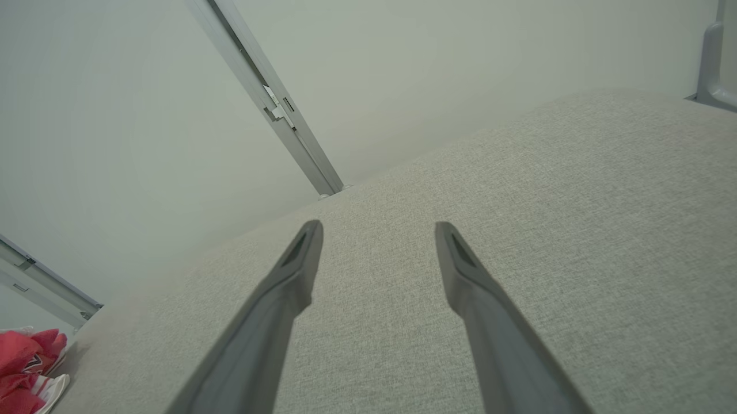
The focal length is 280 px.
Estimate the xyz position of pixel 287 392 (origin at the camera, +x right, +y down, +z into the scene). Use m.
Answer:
(-0.061, 0.142, 0.213)

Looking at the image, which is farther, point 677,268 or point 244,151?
point 244,151

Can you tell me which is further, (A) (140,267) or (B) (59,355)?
(A) (140,267)

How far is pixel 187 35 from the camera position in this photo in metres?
0.576

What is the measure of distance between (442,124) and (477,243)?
50.3 cm

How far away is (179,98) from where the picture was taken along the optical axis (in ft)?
2.100

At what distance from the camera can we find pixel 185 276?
1.512 feet

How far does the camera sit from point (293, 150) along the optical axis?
717mm

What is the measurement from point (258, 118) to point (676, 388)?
74.0 cm

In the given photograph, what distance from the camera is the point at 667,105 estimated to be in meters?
0.283

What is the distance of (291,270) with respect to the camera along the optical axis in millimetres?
83

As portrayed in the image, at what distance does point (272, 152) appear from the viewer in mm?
718

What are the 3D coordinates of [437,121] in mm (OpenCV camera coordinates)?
(166, -203, 680)

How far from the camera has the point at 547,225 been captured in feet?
0.746

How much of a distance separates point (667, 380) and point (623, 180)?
0.525 feet

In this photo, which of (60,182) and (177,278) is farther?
(60,182)

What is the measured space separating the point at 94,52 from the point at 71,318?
0.854 meters
